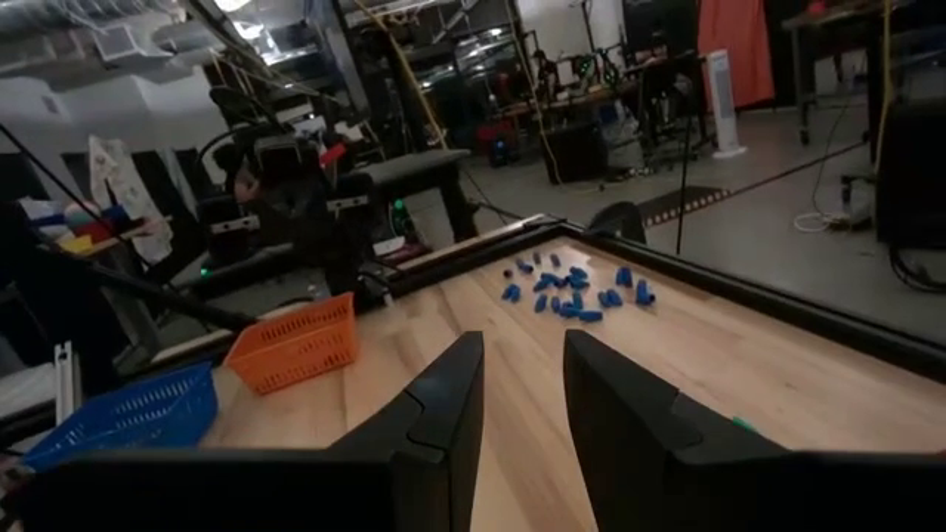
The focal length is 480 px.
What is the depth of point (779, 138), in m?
4.25
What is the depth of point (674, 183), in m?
3.82
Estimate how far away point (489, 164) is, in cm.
601.6
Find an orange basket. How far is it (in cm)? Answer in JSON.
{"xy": [300, 345], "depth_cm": 55.6}
